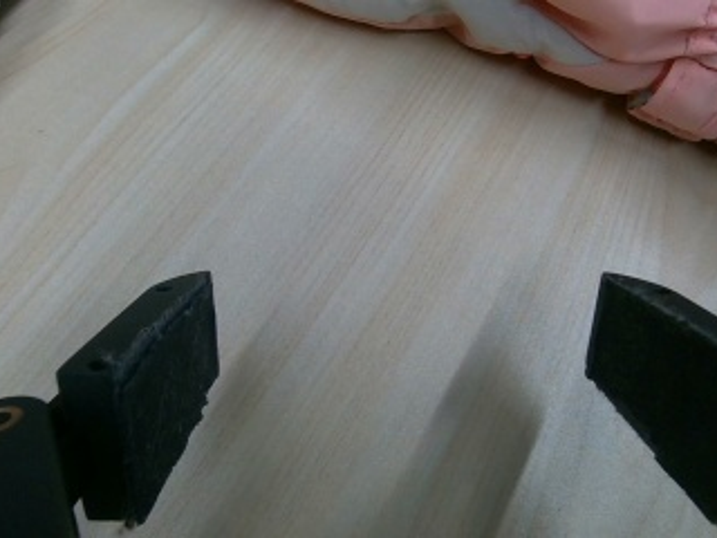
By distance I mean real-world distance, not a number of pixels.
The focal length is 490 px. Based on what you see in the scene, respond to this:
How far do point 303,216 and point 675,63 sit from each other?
0.356 feet

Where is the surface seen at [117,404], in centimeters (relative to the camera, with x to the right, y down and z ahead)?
(-3.1, 1.7, 6.2)

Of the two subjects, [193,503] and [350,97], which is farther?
[350,97]

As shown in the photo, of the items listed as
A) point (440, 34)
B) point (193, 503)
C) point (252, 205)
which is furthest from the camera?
point (440, 34)

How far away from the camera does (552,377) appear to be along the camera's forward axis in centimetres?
11.7

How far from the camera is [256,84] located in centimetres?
14.5

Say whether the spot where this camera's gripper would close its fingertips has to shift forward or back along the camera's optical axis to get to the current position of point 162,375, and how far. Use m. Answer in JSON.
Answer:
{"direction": "back", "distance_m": 0.041}

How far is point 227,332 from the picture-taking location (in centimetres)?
11.6

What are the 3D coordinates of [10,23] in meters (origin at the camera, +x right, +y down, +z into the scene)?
(-0.105, -0.074, 0.147)

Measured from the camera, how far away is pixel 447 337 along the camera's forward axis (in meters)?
0.119

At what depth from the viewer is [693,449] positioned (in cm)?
7.0

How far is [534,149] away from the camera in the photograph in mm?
142

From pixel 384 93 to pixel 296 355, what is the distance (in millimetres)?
83

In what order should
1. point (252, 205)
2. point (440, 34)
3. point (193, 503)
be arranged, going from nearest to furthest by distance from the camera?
point (193, 503)
point (252, 205)
point (440, 34)

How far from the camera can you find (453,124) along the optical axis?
0.471ft

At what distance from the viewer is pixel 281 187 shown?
0.433 feet

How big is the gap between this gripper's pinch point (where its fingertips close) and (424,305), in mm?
10

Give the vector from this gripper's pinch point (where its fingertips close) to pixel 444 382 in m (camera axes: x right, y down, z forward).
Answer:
(0.010, 0.019, 0.001)

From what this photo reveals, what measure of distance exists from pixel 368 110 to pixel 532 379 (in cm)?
8.7

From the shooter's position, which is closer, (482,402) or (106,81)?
(482,402)

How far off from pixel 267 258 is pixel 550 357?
0.074m

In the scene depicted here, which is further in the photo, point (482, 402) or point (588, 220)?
point (588, 220)

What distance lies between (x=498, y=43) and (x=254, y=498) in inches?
5.48

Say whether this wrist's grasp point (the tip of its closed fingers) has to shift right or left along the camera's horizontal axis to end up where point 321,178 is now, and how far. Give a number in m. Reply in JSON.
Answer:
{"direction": "left", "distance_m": 0.020}

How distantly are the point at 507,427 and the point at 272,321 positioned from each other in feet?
0.198

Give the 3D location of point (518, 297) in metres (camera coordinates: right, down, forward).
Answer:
(0.041, 0.007, 0.124)

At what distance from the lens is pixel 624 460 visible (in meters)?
0.111
